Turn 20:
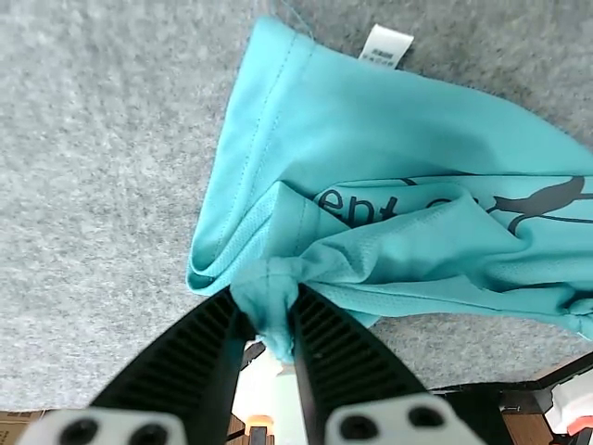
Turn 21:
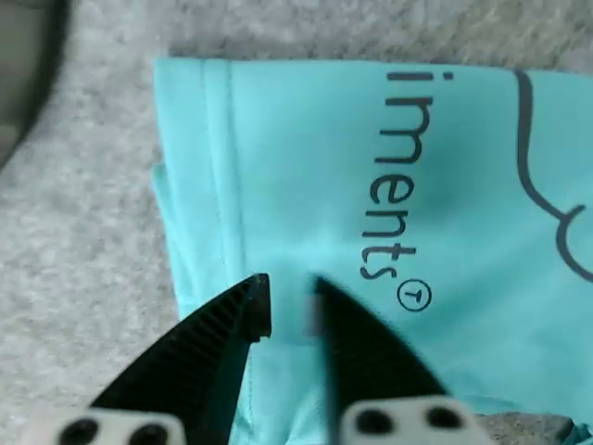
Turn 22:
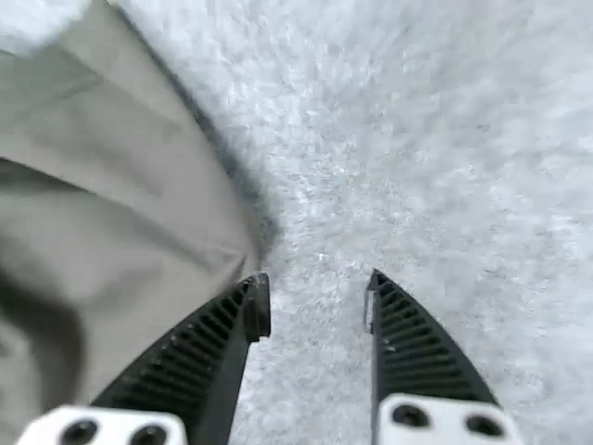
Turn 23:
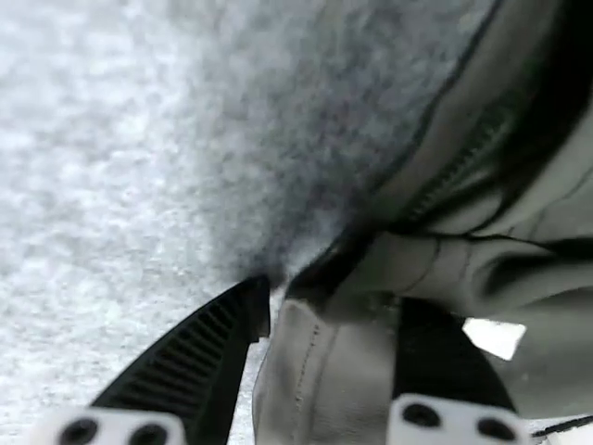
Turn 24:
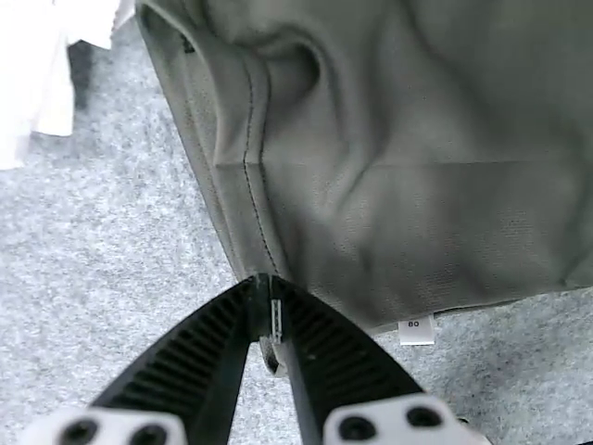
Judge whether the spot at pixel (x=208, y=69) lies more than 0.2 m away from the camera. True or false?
False.
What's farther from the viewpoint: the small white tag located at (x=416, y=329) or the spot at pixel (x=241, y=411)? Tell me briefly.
I think the spot at pixel (x=241, y=411).
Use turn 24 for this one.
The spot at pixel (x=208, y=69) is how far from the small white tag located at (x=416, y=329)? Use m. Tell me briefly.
Just about 0.145 m.
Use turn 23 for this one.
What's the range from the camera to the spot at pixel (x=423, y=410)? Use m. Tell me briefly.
Looks like 0.076 m.
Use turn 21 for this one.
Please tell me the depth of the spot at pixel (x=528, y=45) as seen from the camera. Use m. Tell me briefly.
Estimated at 0.107 m.
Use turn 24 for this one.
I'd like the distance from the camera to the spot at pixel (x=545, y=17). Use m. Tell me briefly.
Approximately 0.144 m.
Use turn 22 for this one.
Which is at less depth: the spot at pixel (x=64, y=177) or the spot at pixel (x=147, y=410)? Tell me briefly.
That's the spot at pixel (x=147, y=410).
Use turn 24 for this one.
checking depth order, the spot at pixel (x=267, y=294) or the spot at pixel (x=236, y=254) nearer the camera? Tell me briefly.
The spot at pixel (x=267, y=294).
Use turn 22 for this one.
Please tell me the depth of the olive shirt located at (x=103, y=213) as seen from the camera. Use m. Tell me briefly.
It's about 0.205 m away.
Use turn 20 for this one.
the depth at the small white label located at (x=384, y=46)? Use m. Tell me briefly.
I'd say 0.133 m.
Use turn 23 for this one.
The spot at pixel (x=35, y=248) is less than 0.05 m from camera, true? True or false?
False.
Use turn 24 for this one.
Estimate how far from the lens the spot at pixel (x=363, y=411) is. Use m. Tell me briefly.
Around 0.074 m.
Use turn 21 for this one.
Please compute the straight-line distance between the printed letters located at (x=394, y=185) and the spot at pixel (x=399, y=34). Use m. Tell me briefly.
They're about 0.041 m apart.
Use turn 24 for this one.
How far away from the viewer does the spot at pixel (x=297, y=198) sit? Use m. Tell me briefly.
Maybe 0.167 m.
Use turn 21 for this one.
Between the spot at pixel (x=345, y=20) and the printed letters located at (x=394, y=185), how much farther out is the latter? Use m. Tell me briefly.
By about 0.021 m.
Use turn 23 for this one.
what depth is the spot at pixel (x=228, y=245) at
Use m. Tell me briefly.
The depth is 0.104 m.
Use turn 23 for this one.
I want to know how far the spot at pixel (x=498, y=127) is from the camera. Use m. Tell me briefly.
Maybe 0.086 m.
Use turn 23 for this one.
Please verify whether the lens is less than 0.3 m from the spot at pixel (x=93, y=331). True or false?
True.
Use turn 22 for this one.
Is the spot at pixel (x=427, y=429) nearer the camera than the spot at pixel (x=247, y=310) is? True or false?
True.
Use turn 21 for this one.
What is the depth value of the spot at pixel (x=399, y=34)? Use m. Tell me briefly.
Maybe 0.106 m.
